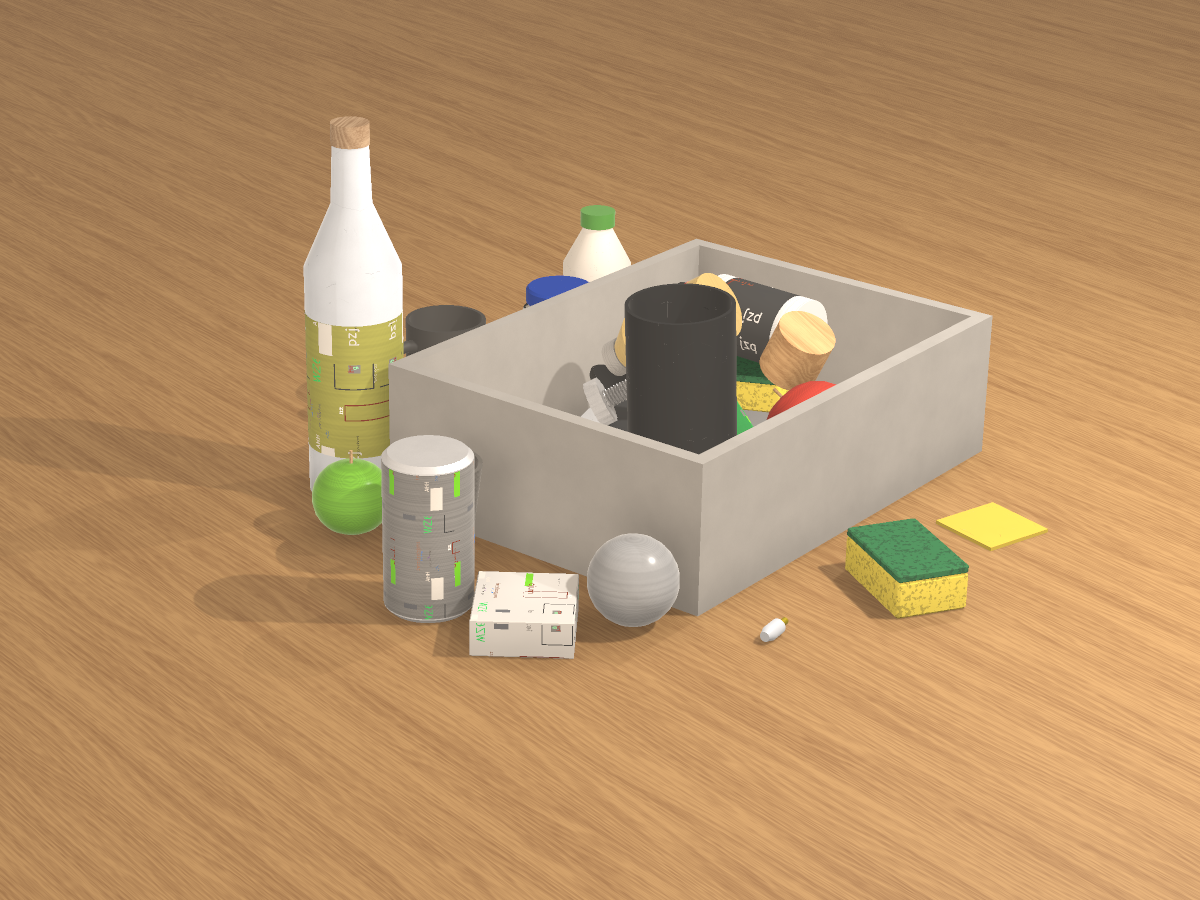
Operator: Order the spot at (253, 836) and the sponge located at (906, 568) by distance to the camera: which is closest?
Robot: The spot at (253, 836).
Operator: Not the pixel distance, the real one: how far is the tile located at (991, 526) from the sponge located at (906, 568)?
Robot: 0.17 m.
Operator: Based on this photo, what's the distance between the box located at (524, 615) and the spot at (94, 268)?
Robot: 0.91 m.
